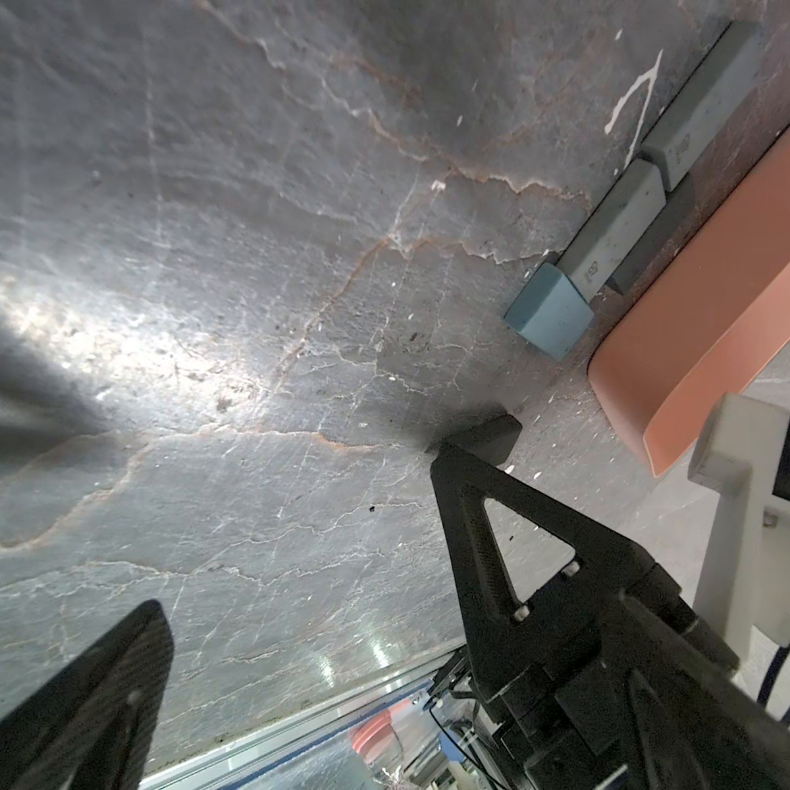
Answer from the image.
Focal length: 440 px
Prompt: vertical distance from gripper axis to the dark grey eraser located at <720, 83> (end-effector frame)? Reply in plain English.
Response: Around 10.3 centimetres up, I think.

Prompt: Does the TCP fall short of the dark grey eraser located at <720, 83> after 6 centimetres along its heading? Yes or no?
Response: yes

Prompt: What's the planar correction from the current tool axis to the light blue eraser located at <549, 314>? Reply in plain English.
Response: You'd move 6.0 centimetres to the right and 3.4 centimetres up.

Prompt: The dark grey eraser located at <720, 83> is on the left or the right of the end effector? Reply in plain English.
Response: Right.

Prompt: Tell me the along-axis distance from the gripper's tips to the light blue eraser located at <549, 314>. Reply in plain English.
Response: Close to 9.4 centimetres.

